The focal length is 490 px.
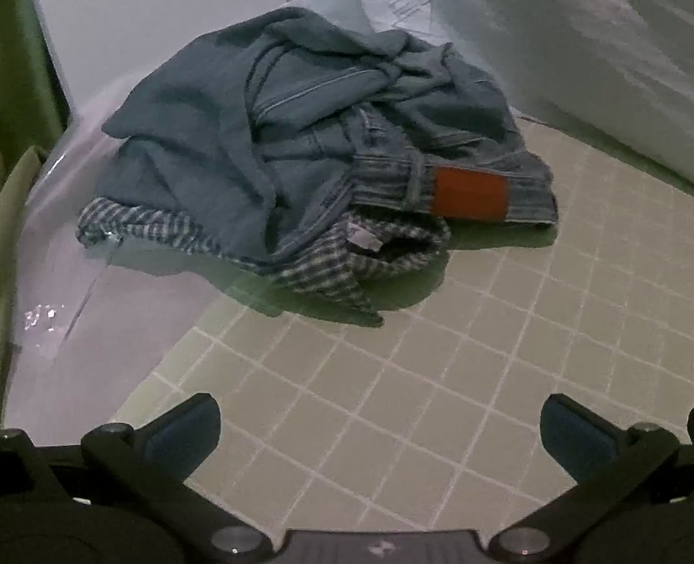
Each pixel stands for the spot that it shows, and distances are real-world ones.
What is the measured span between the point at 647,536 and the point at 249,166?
13.49 inches

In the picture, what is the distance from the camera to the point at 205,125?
379 millimetres

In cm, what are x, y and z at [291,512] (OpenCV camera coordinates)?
(-3.4, 13.2, 25.6)

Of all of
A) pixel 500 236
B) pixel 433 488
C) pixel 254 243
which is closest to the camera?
pixel 433 488

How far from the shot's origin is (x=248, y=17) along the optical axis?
0.605m

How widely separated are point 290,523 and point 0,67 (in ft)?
1.750

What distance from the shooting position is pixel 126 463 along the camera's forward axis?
3.09 inches

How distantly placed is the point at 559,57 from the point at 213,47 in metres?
0.376

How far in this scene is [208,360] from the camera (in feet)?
1.057

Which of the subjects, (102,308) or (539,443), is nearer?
(539,443)

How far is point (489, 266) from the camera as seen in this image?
1.266 feet

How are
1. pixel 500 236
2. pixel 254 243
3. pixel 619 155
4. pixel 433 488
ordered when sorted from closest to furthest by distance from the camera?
1. pixel 433 488
2. pixel 254 243
3. pixel 500 236
4. pixel 619 155

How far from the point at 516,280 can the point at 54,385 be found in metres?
0.369

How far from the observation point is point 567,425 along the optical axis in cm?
11.1

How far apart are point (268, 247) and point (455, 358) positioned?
0.505 ft

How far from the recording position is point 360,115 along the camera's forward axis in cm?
38.0

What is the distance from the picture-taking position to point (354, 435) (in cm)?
29.1

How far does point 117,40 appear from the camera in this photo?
1.505 feet

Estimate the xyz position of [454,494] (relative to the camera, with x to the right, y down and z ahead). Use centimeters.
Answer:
(6.1, 12.6, 26.3)

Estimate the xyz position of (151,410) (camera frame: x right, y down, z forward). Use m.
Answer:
(-0.129, 0.083, 0.293)

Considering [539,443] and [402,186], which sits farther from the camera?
[402,186]

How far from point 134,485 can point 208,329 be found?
0.903ft

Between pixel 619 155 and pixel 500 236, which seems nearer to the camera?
pixel 500 236
